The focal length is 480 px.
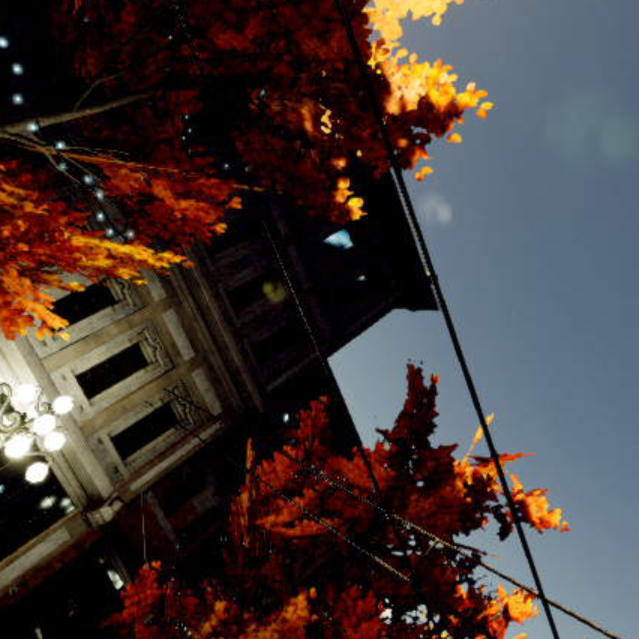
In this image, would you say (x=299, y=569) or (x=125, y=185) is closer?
(x=125, y=185)

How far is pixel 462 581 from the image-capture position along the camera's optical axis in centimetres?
1233

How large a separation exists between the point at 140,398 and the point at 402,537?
628 cm

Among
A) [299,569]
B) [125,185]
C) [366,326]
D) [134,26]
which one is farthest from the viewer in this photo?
[366,326]

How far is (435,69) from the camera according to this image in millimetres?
6855

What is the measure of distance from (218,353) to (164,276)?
7.54 ft

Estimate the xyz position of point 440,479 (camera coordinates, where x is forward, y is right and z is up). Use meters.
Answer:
(9.66, 2.36, -3.02)

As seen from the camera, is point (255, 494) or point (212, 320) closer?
point (255, 494)

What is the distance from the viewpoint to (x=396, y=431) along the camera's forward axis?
11558 millimetres

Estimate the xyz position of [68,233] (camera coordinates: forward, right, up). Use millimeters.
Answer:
(5951, -3067, 1090)

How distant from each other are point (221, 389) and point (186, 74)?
25.8 feet

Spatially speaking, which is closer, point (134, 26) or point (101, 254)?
point (101, 254)

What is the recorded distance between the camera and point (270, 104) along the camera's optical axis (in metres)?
7.07

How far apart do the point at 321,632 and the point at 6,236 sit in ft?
25.9

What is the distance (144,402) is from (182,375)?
975 mm

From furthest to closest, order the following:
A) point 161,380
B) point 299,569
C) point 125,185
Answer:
point 161,380 > point 299,569 > point 125,185

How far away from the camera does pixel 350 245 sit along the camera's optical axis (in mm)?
14653

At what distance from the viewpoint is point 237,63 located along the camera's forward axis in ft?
22.6

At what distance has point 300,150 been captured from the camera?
735cm

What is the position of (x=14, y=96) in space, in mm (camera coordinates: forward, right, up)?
(9695, -6286, 4627)

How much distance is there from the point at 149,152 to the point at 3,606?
976cm

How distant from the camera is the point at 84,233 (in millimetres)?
6185

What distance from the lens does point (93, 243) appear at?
20.0 feet
